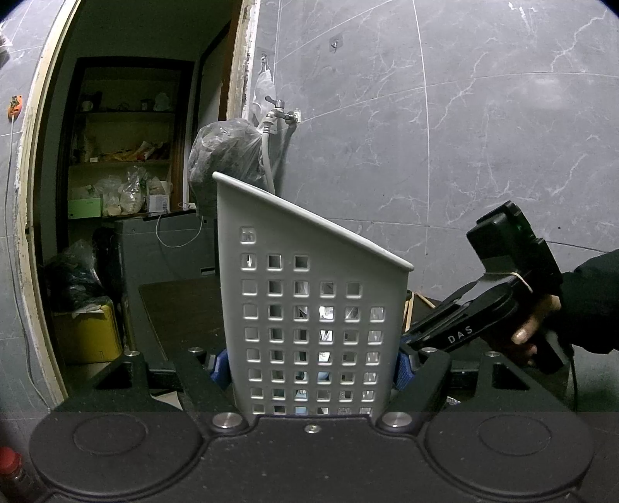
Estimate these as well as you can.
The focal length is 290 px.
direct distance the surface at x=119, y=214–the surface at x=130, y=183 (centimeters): 23.1
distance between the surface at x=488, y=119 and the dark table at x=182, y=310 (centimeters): 63.5
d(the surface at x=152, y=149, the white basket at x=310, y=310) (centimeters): 212.6
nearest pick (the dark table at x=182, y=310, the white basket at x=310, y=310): white basket
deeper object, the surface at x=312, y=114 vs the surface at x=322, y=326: surface at x=312, y=114
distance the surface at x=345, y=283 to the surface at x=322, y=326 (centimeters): 1.8
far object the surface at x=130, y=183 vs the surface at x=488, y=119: surface at x=130, y=183
